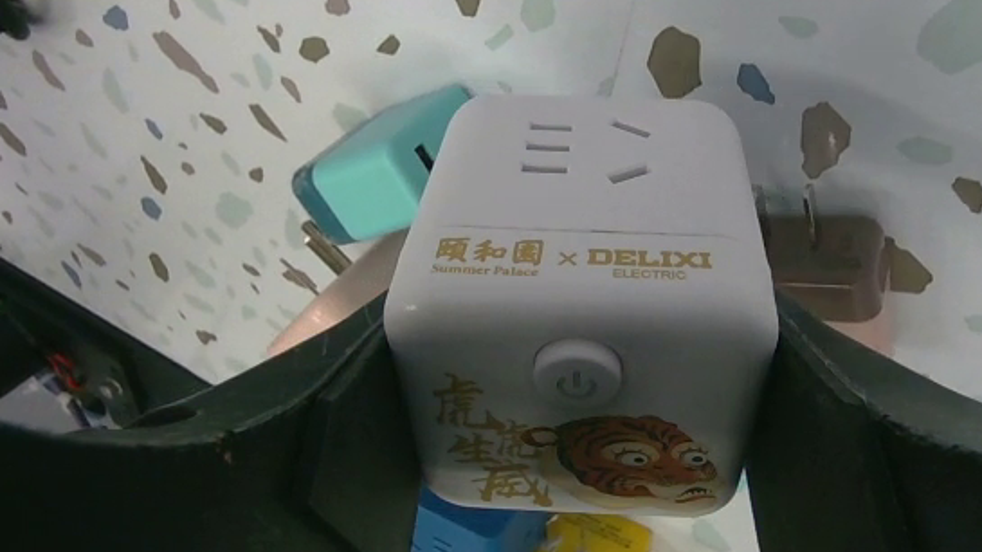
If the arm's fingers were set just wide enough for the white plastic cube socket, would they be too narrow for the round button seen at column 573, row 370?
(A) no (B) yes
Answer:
A
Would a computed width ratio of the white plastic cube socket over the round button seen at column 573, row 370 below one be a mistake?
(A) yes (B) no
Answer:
A
